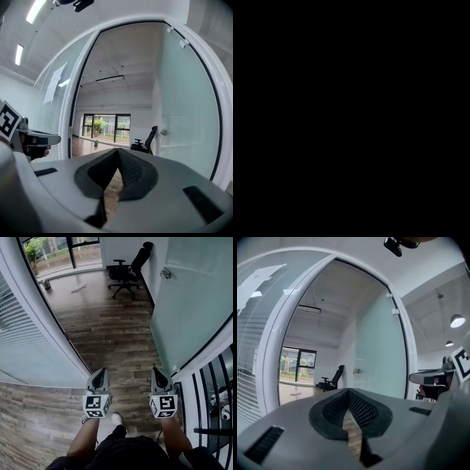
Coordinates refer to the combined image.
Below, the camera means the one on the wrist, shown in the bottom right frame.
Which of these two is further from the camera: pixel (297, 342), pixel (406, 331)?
pixel (297, 342)

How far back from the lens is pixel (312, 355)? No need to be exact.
3.3 m

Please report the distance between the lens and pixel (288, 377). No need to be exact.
2.6 m

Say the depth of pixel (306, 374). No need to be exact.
3.0 m

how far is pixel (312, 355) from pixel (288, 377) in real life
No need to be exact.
1.9 m

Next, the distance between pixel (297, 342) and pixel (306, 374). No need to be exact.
1.7 m

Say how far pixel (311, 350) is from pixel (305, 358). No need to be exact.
0.5 m

